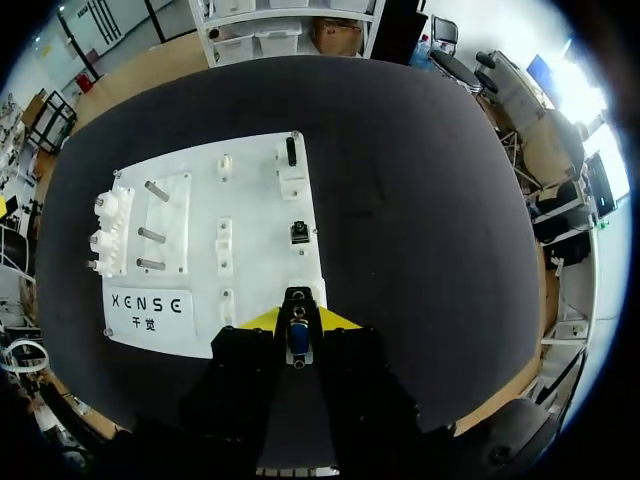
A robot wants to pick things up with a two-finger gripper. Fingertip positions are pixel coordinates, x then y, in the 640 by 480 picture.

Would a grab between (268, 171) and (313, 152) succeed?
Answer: Yes

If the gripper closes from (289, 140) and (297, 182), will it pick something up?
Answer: Yes

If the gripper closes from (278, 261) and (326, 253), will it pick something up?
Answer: No

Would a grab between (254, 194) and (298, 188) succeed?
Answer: No

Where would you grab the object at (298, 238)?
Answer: [[279, 238], [318, 235]]

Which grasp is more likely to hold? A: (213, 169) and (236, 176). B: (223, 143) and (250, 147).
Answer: A

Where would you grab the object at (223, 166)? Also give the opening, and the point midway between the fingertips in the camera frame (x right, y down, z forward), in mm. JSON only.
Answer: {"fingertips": [[212, 167], [241, 170]], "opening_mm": 37, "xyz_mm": [-94, -75, 223]}

